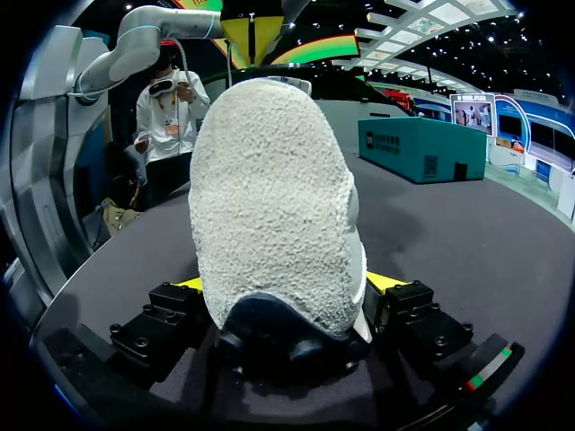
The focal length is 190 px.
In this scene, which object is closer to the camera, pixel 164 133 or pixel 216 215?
pixel 216 215

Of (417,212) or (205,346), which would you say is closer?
(205,346)

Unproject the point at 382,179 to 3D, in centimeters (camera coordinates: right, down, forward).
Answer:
(20.3, -6.2, 39.2)

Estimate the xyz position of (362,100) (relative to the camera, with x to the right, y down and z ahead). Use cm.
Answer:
(100.5, -151.4, 227.6)

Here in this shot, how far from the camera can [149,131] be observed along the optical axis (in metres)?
0.826

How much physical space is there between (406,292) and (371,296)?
0.020 meters

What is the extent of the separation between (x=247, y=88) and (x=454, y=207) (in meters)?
0.323

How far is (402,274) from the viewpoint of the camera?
13.5 centimetres

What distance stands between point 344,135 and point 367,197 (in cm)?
246.3

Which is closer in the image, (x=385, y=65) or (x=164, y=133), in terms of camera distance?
(x=164, y=133)

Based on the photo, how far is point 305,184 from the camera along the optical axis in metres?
0.061

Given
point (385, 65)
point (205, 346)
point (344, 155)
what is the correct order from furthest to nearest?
point (385, 65) > point (344, 155) > point (205, 346)

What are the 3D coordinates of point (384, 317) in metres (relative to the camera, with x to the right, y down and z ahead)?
(0.042, 0.050, 0.068)

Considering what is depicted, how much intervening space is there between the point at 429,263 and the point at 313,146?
0.159 metres

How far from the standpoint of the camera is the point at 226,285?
2.35 inches

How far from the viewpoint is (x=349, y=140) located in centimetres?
251.3

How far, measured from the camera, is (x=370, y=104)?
228.5cm

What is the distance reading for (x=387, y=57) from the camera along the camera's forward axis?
4.261 m

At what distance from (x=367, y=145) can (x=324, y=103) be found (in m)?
2.089

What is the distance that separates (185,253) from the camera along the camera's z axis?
195 millimetres

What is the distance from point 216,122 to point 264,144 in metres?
0.024

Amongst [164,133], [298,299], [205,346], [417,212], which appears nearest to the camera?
[298,299]

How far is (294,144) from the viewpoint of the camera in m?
0.062
